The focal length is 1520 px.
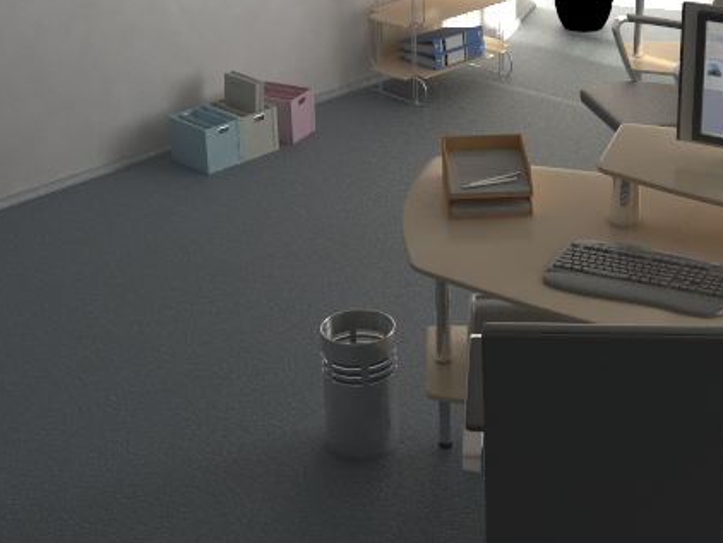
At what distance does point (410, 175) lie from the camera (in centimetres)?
618

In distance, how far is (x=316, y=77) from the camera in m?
6.98

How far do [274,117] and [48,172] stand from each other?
0.94 meters

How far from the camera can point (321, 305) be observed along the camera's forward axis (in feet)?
17.0

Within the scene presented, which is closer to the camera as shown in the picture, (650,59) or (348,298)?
(348,298)

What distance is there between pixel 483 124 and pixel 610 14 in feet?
5.89

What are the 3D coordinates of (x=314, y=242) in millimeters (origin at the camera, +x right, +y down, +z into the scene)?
(-171, -109, 5648)

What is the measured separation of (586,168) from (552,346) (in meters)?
3.46

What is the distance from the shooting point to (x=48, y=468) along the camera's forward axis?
14.4 ft

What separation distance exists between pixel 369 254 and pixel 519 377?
8.85 feet

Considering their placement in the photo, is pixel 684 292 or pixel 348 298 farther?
pixel 348 298

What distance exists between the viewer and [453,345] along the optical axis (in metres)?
4.34

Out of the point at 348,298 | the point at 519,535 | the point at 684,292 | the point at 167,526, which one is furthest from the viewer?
the point at 348,298

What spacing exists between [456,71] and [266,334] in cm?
270

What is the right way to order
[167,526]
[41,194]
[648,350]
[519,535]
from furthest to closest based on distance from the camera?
[41,194] → [167,526] → [519,535] → [648,350]

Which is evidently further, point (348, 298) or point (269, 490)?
point (348, 298)

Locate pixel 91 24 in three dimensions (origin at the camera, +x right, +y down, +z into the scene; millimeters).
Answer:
(-1060, -977, 6086)

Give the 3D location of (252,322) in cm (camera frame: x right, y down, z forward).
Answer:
(-36, 17, 511)

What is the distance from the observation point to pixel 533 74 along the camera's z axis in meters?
7.25

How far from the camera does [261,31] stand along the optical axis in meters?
6.68

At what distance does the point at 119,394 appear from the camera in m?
4.74

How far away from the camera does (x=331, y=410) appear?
4.32m

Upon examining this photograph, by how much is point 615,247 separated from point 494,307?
531 millimetres
